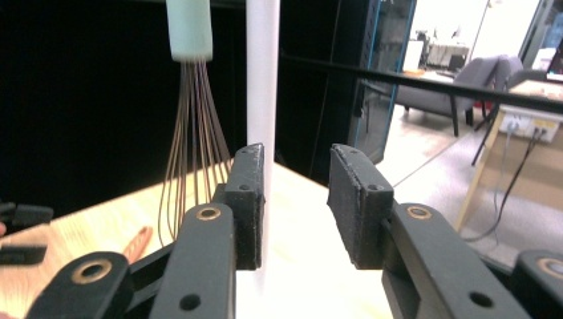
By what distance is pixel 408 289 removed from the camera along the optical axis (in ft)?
0.223

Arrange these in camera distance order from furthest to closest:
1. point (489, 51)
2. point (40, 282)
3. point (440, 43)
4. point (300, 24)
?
point (440, 43)
point (489, 51)
point (300, 24)
point (40, 282)

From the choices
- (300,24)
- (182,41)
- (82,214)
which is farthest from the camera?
(300,24)

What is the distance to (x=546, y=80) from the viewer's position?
1321mm

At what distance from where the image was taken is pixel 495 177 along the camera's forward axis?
1.315 metres

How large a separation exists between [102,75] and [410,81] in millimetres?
1096

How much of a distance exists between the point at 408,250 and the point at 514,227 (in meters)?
2.042

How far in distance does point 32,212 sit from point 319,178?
1365mm

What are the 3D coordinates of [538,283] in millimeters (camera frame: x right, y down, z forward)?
(47, 23, 53)

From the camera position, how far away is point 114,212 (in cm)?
49.7

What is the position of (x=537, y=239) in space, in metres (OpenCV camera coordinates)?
(1.360, 0.428, 1.520)

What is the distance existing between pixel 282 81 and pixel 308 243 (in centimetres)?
117.9

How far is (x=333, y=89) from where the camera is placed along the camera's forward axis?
1519 mm

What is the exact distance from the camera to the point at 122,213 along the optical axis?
496 mm

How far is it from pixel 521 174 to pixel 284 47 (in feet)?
3.943

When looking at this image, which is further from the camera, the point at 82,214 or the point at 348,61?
the point at 348,61

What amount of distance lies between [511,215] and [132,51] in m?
2.161

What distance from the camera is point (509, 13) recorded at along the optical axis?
3.549m

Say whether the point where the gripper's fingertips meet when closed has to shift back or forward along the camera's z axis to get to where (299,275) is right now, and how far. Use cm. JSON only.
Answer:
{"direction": "forward", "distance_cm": 27.1}

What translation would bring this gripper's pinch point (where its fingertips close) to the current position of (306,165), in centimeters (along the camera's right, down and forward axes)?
(13.5, 2.9, 152.4)

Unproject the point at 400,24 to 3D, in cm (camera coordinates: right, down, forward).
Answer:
(68.5, -77.1, 164.2)

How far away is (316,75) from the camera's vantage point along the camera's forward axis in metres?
1.420

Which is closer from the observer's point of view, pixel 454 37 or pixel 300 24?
pixel 300 24

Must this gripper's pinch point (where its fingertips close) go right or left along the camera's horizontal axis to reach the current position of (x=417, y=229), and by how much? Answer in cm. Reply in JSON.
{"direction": "right", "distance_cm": 2.2}

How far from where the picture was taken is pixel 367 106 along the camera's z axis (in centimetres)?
177.3

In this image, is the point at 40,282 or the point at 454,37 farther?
the point at 454,37

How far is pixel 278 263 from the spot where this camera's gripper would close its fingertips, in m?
0.328
